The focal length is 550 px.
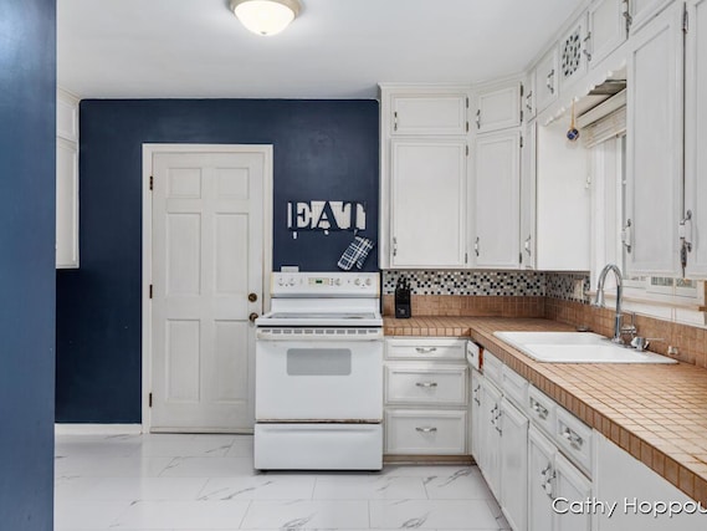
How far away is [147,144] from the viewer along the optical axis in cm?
385

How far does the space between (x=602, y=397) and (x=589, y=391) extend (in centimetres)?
8

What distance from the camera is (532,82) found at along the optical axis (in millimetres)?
3121

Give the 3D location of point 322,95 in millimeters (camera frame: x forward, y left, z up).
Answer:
(3730, 211, 1153)

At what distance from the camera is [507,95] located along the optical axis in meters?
3.31

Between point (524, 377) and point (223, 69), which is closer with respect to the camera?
point (524, 377)

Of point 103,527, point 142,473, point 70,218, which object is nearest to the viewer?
point 103,527

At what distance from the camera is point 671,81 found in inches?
62.8

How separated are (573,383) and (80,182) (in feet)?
11.5

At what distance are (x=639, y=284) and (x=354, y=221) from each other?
187cm

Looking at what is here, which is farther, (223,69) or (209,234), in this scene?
(209,234)

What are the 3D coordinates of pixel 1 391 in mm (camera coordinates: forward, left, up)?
(1537, 977, -349)

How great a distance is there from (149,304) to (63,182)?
3.20 feet

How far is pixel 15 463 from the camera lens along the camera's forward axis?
1.59m

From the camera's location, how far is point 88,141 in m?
3.85

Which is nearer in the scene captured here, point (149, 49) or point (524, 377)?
point (524, 377)

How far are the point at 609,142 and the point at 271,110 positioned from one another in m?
2.18

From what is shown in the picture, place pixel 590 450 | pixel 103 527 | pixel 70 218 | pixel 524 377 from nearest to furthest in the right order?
pixel 590 450 → pixel 524 377 → pixel 103 527 → pixel 70 218

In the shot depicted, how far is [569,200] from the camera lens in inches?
120

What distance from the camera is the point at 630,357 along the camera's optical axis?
2181 millimetres

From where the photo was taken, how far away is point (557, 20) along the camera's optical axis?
2561mm

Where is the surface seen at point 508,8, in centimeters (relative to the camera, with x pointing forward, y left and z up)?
(244, -69, 114)

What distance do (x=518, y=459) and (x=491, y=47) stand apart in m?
2.05
